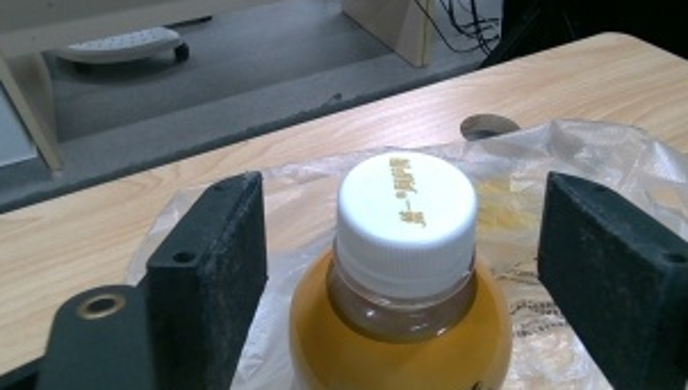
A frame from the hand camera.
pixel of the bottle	(399, 306)
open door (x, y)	no open door visible
